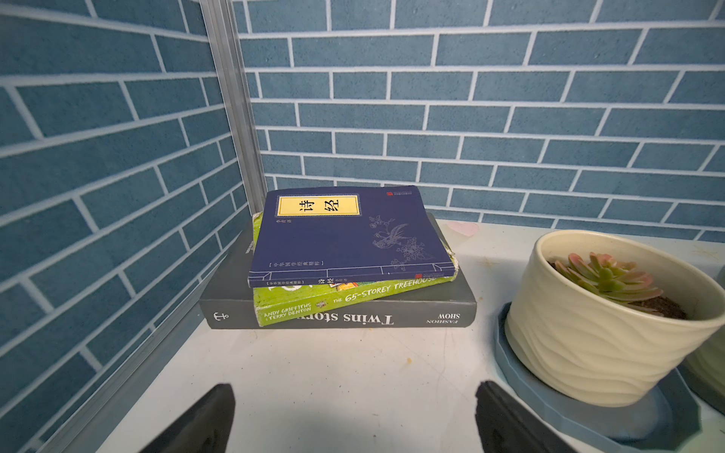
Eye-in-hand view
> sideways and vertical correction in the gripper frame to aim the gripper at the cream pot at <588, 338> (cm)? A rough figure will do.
Shift 16 cm to the right and 4 cm down.
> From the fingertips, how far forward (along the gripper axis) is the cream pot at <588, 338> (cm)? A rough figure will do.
I'd say 6 cm.
